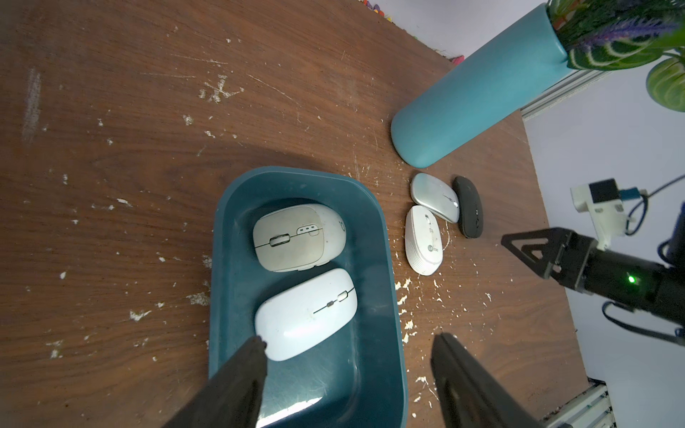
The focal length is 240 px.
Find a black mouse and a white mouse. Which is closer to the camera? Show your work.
Black mouse: pixel (465, 189), depth ≈ 43.2 cm
White mouse: pixel (310, 311), depth ≈ 22.8 cm
Depths: 22.8 < 43.2
Closer: white mouse
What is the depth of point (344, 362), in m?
0.261
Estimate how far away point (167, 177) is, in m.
0.222
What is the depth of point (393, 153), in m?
0.387
